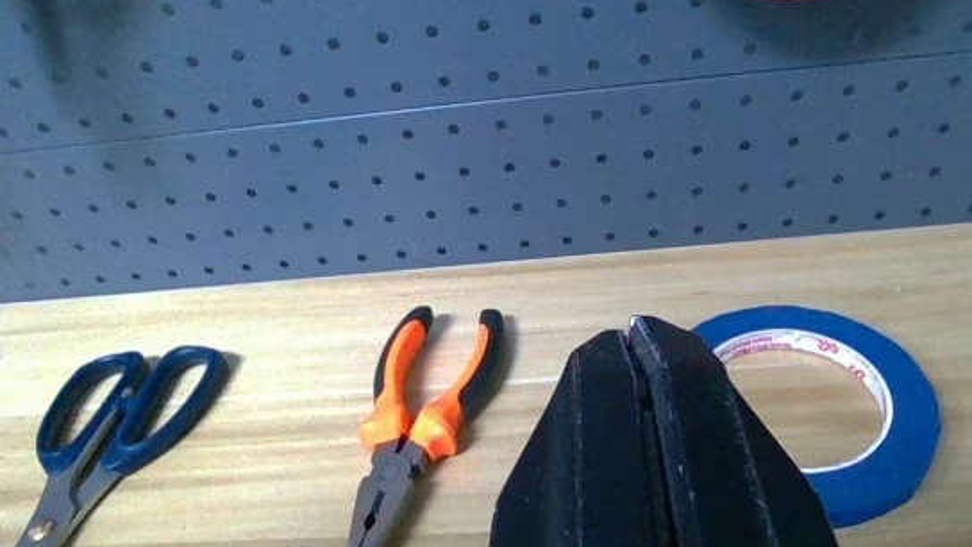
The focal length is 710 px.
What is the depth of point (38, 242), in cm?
42.2
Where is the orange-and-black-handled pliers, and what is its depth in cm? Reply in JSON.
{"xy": [402, 442], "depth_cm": 29.1}
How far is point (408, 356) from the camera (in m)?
0.335
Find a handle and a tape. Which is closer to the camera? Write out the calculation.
Handle: pixel (58, 456), depth ≈ 31.5 cm
Tape: pixel (860, 488), depth ≈ 24.6 cm
Compare the depths: 24.6 < 31.5
Closer to the camera: tape
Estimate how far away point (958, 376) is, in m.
0.286
